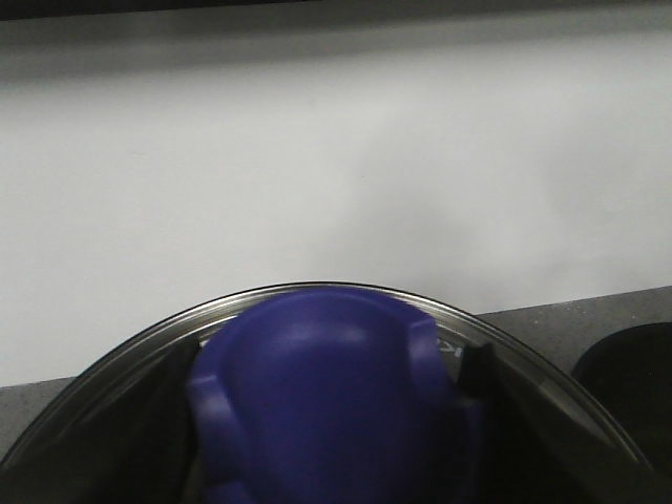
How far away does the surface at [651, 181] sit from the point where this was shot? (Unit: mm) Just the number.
459
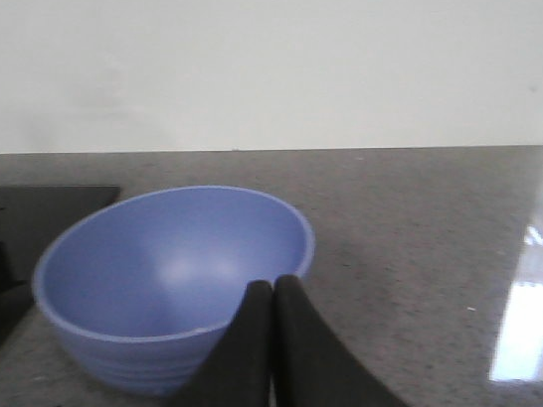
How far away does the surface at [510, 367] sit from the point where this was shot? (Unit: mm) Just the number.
285
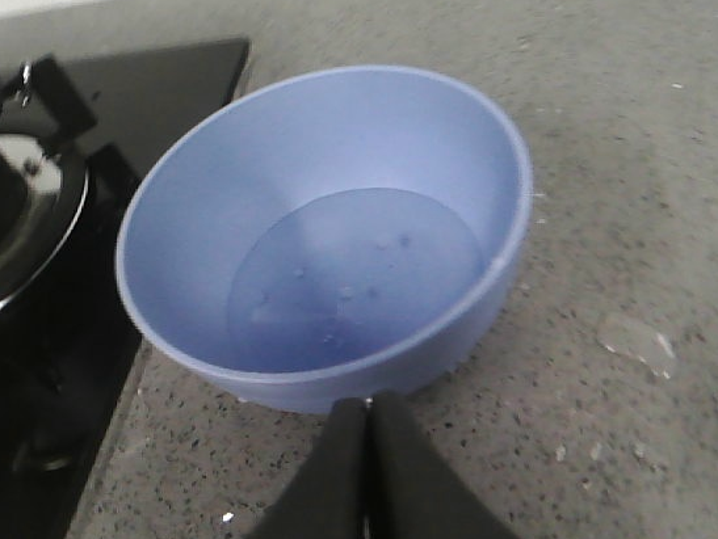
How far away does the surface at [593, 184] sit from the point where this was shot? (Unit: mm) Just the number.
295
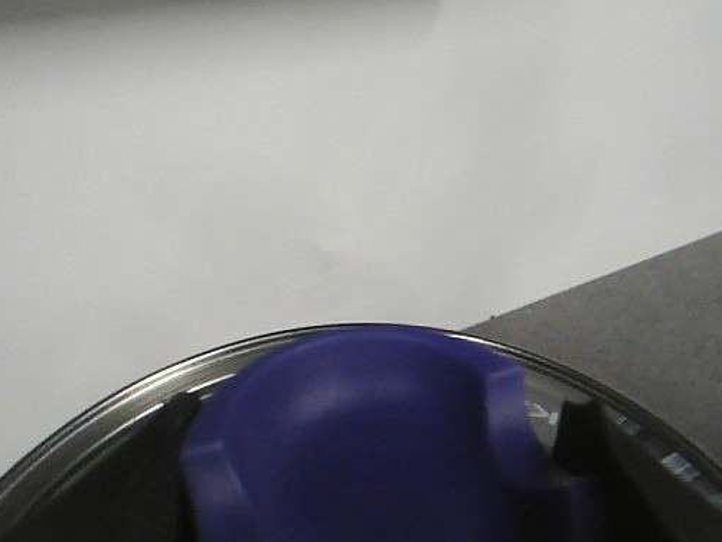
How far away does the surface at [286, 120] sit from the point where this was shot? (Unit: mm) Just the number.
393
